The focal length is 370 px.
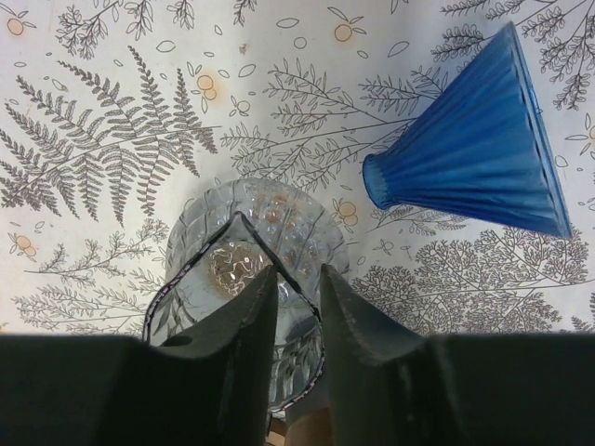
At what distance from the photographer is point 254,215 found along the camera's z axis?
227 mm

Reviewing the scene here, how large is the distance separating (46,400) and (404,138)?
0.648 feet

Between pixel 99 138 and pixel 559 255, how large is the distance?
293mm

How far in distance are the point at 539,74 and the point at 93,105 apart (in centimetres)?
24.6

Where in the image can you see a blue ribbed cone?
(474, 157)

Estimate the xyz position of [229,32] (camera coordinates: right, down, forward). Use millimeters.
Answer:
(-38, -102, 189)

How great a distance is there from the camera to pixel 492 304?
0.807 ft

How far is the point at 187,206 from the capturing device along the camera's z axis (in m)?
0.233

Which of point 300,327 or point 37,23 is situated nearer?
point 37,23

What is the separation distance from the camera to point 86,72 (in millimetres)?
203

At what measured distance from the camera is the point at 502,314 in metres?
0.249

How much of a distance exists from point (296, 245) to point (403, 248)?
6.9 cm

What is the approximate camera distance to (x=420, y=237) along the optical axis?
22.9 centimetres

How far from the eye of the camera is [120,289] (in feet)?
0.870

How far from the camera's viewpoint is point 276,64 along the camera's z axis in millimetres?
194

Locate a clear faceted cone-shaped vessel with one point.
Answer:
(280, 223)

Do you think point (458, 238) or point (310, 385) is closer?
point (310, 385)

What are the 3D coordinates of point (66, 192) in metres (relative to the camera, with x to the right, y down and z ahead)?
(-0.153, -0.022, 0.236)

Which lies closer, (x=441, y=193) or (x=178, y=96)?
(x=441, y=193)
